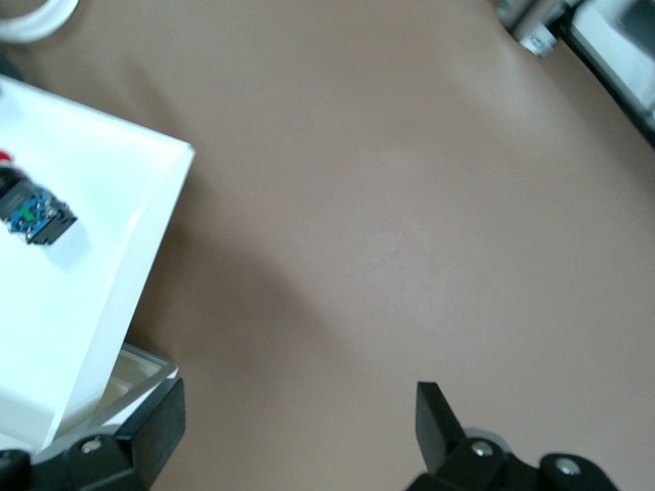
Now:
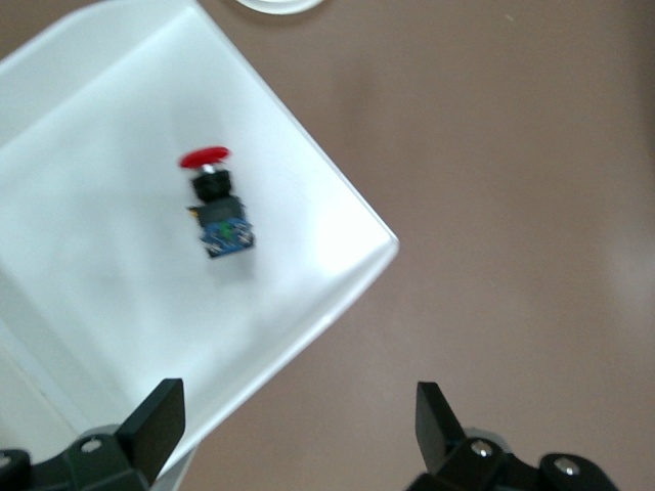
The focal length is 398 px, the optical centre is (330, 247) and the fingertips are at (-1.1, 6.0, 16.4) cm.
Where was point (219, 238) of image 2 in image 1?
[27, 223]
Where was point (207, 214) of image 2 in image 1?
[5, 208]
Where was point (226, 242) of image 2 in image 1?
[34, 223]
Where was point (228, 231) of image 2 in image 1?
[31, 213]
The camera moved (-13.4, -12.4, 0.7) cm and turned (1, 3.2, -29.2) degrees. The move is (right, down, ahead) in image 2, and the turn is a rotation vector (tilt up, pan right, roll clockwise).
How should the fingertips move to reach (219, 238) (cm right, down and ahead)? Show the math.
Match in image 1: (27, 223)
Lens distortion: small
Without the rotation = (27, 223) rotated by (-1, -3.2, 29.2) degrees = (44, 73)
Parallax in x = 44 − 219 = -175 px
Pixels from centre = 44 − 330 = -286 px
Depth = (focal length × move right − pixels from centre × move ahead) ÷ parallax = (398 × (-13.4) − (-286) × 0.7) ÷ (-175) = (-5333.2 − (-200.2)) ÷ (-175) = -5133 ÷ (-175) = 29.3 cm
Right of the camera = (x − centre x) × depth ÷ focal length = (219 − 330) × 29.3 ÷ 398 = -8.2 cm
Down from the camera = (y − centre y) × depth ÷ focal length = (238 − 247) × 29.3 ÷ 398 = -0.7 cm
Offset = (right, down, depth) − fingertips = (-8.2, -0.7, 29.3) − (-1.1, 6.0, 16.4) = (-7.1, -6.7, 12.9) cm
Is that point where the fingertips would close? no
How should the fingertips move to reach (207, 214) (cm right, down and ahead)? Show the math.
Match in image 1: (5, 208)
Lens distortion: small
Without the rotation = (5, 208) rotated by (-1, -3.2, 29.2) degrees = (31, 48)
Parallax in x = 31 − 207 = -176 px
Pixels from centre = 31 − 330 = -299 px
Depth = (focal length × move right − pixels from centre × move ahead) ÷ parallax = (398 × (-13.4) − (-299) × 0.7) ÷ (-176) = (-5333.2 − (-209.3)) ÷ (-176) = -5123.9 ÷ (-176) = 29.1 cm
Right of the camera = (x − centre x) × depth ÷ focal length = (207 − 330) × 29.1 ÷ 398 = -9.0 cm
Down from the camera = (y − centre y) × depth ÷ focal length = (214 − 247) × 29.1 ÷ 398 = -2.4 cm
Offset = (right, down, depth) − fingertips = (-9.0, -2.4, 29.1) − (-1.1, 6.0, 16.4) = (-7.9, -8.4, 12.7) cm
Is that point where the fingertips would close? no
